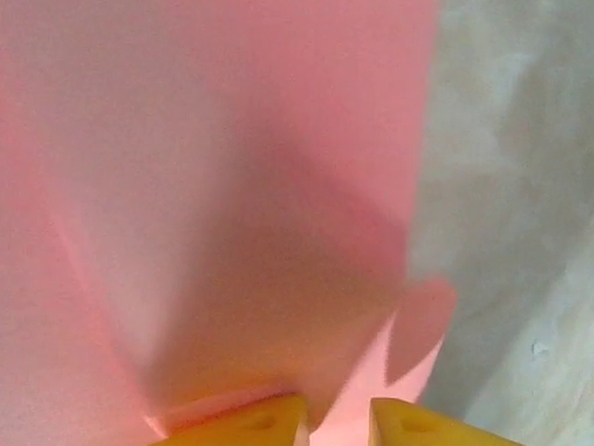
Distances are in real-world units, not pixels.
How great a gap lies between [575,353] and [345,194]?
164 millimetres

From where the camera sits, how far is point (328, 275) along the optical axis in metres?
0.100

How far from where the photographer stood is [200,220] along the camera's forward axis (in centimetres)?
7.9

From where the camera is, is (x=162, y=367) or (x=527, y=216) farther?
(x=527, y=216)

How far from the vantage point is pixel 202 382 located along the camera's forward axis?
8.7cm

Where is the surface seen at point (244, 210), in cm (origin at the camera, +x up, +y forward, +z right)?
(0.2, 8.4, -0.8)

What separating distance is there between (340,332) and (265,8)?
0.062 meters

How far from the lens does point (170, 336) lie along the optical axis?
81 millimetres

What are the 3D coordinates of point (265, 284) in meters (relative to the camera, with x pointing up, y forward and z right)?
(-0.010, 0.090, -0.005)

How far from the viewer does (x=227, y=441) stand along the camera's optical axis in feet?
0.242

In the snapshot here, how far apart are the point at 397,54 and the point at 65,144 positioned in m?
0.059

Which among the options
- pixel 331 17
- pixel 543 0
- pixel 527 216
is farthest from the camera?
pixel 527 216

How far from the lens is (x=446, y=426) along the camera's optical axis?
0.077 meters

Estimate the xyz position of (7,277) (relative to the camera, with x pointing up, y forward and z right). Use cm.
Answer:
(-0.6, 6.4, -3.3)

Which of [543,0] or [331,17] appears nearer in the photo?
[331,17]

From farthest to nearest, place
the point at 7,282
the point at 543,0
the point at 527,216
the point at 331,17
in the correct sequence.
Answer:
the point at 527,216 > the point at 543,0 > the point at 331,17 > the point at 7,282

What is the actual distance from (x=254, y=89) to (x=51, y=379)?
0.156ft

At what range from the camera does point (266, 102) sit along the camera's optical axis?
8.1 centimetres

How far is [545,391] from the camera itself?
19.7cm

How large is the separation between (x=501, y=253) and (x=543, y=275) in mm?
34

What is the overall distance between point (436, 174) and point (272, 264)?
45 mm

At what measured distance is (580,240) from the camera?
18.1 centimetres

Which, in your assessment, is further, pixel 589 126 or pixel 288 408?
pixel 589 126
